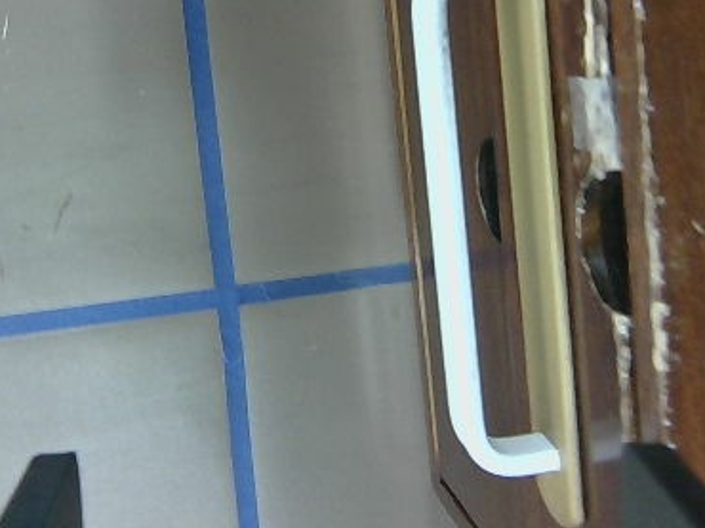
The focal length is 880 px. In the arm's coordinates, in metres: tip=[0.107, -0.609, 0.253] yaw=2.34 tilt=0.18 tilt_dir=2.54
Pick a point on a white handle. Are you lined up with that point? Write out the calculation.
White handle: at (509, 456)
Going straight down, the gripper lands at: (208, 231)
Gap right in the image ≈ 0.077 m
Gap up in the image ≈ -0.048 m
Image right, in the arm's axes = (cos(yaw), sin(yaw)) = (cos(2.34), sin(2.34)) = (-0.696, 0.718)
Image up, in the arm's axes = (-sin(yaw), cos(yaw)) = (-0.718, -0.696)
Move = gap right × image right + gap up × image up = 0.077 × (-0.696, 0.718) + (-0.048) × (-0.718, -0.696) = (-0.019, 0.089) m
Goal = tip + move = (0.107, -0.609) + (-0.019, 0.089) = (0.088, -0.520) m
Length of the move = √((-0.019)² + 0.089²) = 0.091 m
Lined up (within 0.02 m)? 0.091 ≥ 0.02, so no
